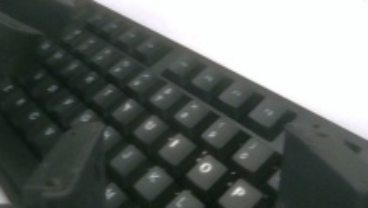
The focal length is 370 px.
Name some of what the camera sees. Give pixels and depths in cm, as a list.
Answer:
- keys [188,113]: 18.2 cm

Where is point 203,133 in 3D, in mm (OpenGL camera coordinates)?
(9, -14, -172)

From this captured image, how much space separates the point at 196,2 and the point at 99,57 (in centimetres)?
9.7

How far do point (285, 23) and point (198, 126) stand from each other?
114mm

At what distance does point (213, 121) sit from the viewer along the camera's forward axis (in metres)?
0.18

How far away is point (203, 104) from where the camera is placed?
7.27 inches

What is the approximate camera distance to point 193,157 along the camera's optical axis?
16.7 cm

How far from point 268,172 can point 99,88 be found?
10.7 cm

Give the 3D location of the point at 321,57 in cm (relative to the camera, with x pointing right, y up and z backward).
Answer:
(8.0, 2.7, -22.3)

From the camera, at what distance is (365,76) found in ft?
0.68

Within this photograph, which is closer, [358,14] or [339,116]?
[339,116]

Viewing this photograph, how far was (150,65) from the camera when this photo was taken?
0.712ft

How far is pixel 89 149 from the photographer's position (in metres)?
0.09

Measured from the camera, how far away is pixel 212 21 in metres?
0.27

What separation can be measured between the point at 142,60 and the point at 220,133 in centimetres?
7.6

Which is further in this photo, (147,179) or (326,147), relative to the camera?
(147,179)

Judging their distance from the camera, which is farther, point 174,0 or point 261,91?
point 174,0

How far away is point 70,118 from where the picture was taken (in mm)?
198
